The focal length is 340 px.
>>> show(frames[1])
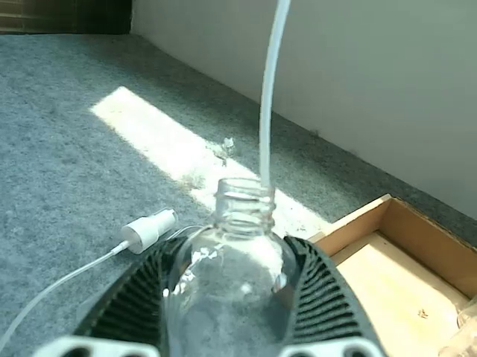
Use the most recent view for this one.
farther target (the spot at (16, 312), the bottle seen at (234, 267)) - the spot at (16, 312)
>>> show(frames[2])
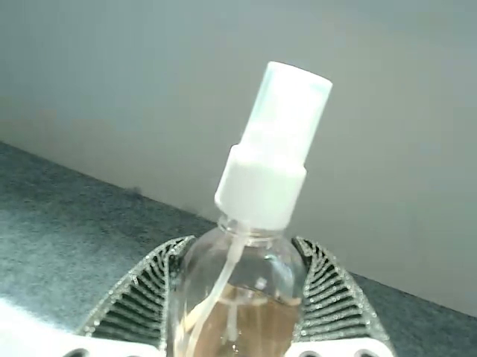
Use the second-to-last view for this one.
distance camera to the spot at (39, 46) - 52.8 cm
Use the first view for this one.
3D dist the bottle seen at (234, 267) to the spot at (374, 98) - 39.5 cm
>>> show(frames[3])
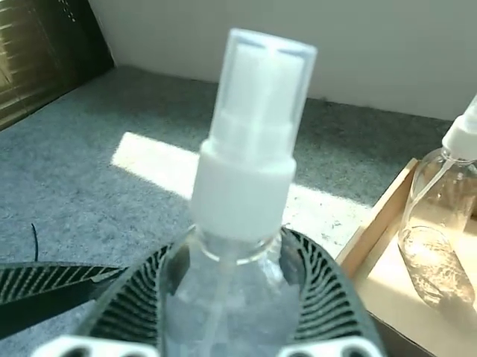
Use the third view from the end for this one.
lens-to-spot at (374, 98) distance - 43.3 cm
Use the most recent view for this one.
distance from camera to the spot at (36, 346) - 26.8 cm
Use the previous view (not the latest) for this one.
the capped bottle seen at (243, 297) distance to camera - 9.6 cm
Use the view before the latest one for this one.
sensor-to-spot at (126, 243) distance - 25.7 cm
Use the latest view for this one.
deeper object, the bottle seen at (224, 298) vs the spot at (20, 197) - the spot at (20, 197)
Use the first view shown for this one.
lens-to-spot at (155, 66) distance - 57.1 cm
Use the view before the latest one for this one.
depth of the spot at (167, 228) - 29.3 cm
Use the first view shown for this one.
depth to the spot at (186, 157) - 36.7 cm
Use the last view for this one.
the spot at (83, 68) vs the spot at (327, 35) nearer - the spot at (327, 35)
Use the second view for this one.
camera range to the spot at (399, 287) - 28.9 cm
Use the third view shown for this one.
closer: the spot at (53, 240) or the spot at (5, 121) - the spot at (53, 240)
